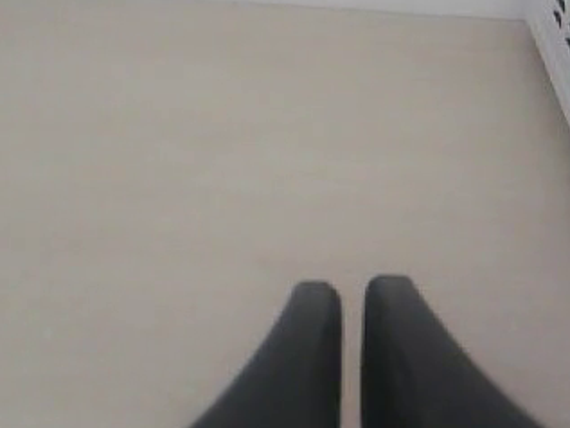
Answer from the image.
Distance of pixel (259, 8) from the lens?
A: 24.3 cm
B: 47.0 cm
B: 47.0 cm
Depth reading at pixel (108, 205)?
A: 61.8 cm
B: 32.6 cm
B: 32.6 cm
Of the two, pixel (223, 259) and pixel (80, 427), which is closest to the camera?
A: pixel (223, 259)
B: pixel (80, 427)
B: pixel (80, 427)
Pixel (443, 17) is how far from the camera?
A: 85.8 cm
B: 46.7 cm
B: 46.7 cm
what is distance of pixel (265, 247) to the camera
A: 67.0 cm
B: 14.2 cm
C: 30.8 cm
C: 30.8 cm
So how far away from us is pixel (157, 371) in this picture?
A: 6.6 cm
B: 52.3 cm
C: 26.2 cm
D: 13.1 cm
C: 26.2 cm
